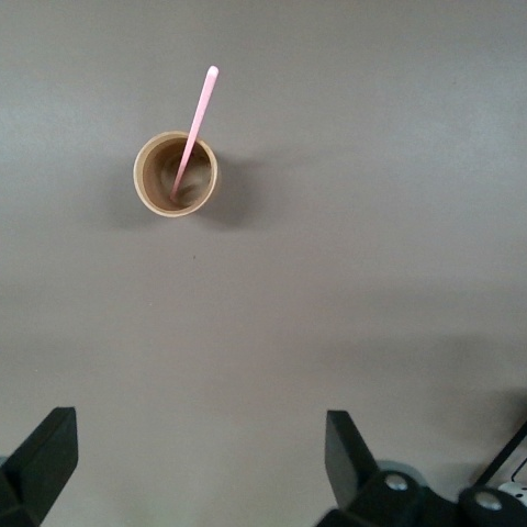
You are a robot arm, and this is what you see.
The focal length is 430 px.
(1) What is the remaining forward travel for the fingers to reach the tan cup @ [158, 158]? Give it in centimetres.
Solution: 31.4 centimetres.
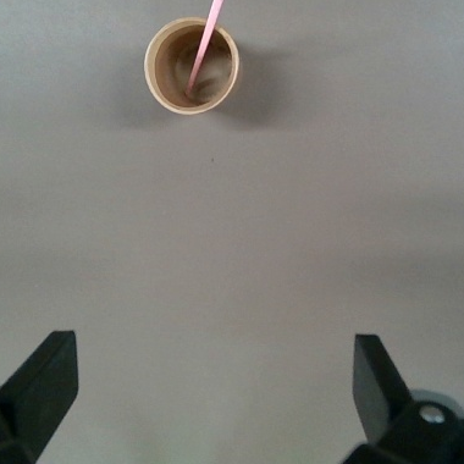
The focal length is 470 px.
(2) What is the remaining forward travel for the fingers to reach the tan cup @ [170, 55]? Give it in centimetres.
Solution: 31.9 centimetres.
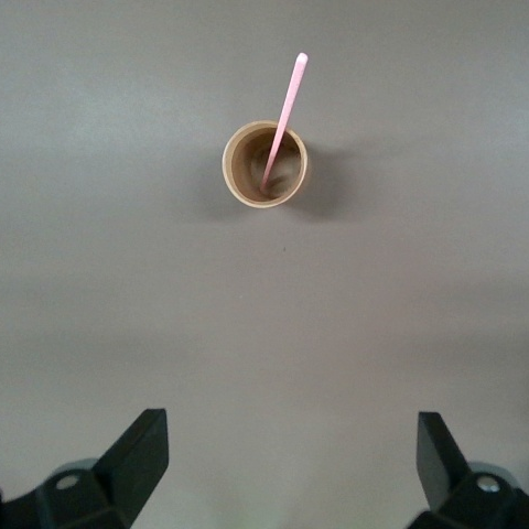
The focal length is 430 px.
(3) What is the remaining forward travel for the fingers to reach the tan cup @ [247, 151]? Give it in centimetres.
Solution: 31.4 centimetres.
